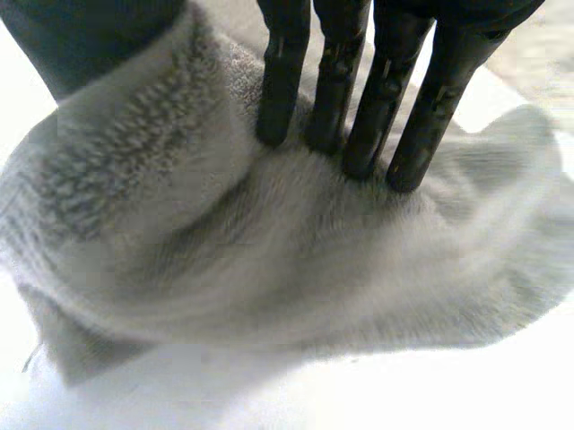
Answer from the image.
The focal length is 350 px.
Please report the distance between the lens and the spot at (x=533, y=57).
It's roughly 50.8 cm from the lens.

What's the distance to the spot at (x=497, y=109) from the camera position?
44.9 cm from the camera.

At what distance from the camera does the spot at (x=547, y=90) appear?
50.7 cm, roughly.

